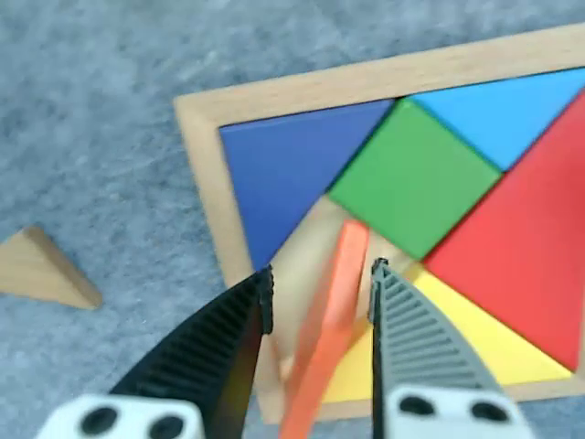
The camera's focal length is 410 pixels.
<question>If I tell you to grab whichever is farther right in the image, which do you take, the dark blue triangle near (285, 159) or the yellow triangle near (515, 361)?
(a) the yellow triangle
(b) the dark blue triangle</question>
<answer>(a)</answer>
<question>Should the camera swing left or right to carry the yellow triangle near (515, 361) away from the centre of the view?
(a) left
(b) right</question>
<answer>(a)</answer>
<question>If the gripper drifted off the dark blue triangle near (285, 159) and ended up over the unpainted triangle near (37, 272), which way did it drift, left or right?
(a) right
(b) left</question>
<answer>(b)</answer>
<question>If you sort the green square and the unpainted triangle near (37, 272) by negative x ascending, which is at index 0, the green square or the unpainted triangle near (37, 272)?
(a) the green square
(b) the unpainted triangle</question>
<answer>(a)</answer>
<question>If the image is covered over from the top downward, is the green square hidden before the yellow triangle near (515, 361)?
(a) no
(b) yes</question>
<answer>(b)</answer>
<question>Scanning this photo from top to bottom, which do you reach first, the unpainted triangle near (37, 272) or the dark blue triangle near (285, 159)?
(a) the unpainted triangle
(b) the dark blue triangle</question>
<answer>(b)</answer>
